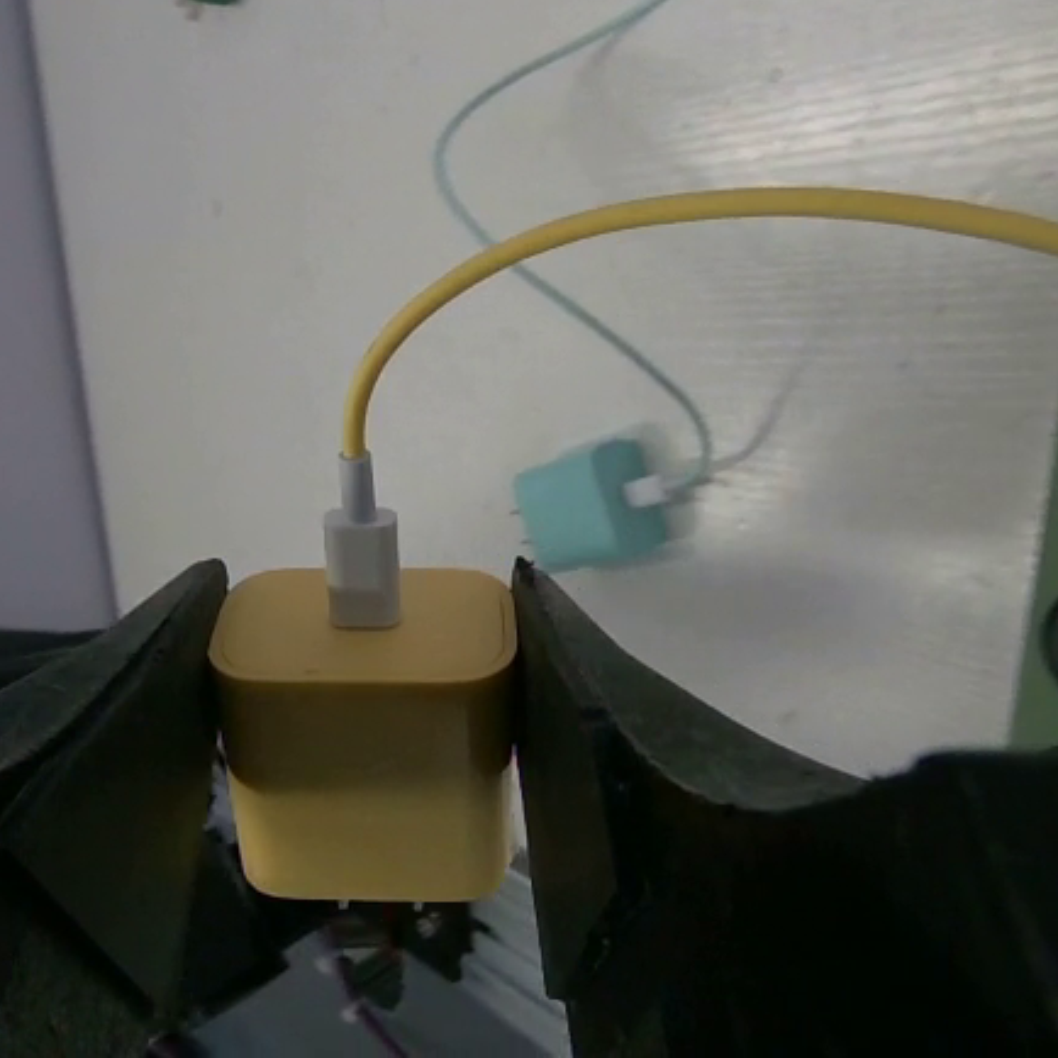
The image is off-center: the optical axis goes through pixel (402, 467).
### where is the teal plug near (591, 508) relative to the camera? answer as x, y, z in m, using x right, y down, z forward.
(0.067, 0.014, 0.341)

